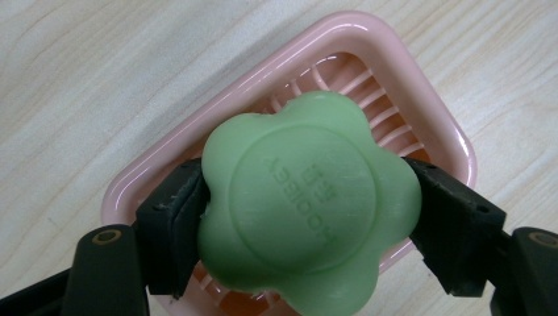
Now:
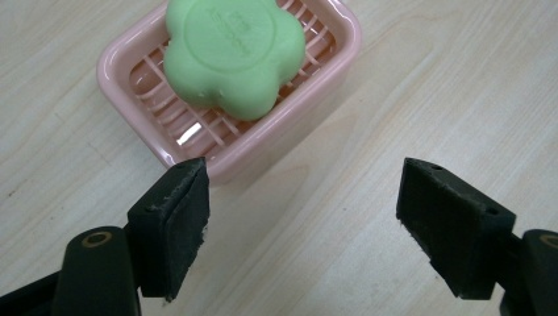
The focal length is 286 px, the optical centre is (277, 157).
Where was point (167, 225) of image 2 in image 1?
on the gripper
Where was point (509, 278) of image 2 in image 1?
on the gripper
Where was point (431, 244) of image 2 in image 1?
on the gripper
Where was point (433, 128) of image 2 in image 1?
hidden
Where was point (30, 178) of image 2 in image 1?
hidden
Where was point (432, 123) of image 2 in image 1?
hidden
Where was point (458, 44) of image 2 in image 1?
out of view
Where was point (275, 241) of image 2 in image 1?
out of view
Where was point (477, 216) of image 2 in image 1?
on the gripper
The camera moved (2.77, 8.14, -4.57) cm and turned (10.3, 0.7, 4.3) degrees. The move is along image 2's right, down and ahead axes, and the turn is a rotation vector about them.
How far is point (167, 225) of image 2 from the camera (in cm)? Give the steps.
Match in image 1: it moves with the camera, so can't triangulate
Depth ≈ 6.6 cm
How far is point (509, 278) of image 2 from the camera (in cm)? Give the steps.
Match in image 1: it moves with the camera, so can't triangulate
Depth ≈ 6.4 cm
